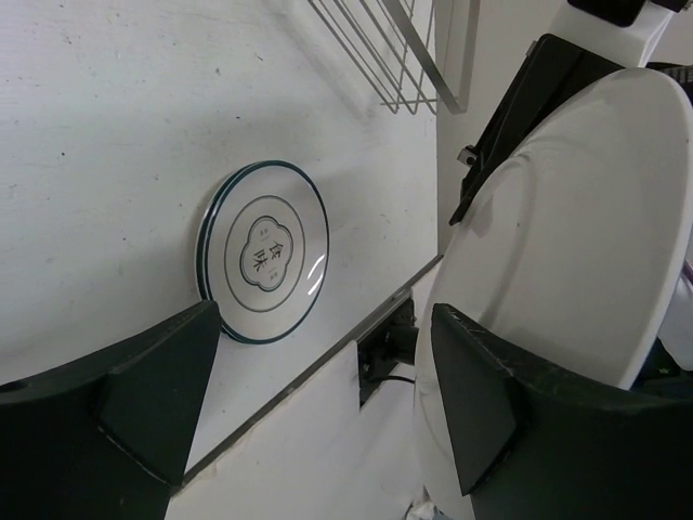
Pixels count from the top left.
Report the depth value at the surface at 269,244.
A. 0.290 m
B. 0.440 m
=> B.
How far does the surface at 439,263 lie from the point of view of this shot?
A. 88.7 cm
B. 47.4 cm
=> A.
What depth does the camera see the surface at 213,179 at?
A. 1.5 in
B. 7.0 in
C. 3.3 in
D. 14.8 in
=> D.
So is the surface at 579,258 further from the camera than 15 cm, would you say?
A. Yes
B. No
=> B.
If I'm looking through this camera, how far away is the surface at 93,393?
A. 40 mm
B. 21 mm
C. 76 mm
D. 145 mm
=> C.
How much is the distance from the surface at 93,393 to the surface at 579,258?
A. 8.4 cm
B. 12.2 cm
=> B.
